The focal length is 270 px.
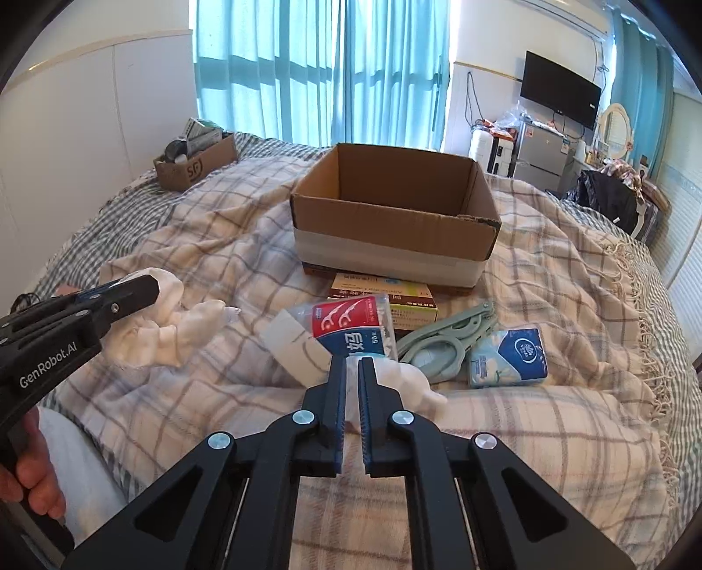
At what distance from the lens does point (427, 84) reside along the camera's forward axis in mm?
1668

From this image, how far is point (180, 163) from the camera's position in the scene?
0.513m

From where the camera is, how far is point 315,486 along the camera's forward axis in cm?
13.0

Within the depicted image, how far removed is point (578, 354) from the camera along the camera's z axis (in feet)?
0.711

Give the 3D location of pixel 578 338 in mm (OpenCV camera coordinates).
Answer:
(251, 49, 218)

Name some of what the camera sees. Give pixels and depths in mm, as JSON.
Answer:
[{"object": "plaid blanket", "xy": [220, 246], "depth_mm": 370}]

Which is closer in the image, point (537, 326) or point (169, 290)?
point (169, 290)

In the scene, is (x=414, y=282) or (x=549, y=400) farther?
(x=414, y=282)

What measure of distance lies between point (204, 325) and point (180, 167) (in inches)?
23.16

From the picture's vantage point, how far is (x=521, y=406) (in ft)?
0.522

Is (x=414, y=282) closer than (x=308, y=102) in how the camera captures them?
Yes

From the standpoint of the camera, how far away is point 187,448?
154 millimetres

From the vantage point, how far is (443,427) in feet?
0.494

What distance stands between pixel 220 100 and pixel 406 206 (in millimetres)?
1018

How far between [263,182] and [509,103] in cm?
211.9

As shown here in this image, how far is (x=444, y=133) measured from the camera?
1.853m

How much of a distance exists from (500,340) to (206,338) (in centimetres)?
23.4

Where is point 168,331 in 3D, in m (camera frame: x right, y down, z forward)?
(-0.111, 0.023, 0.138)
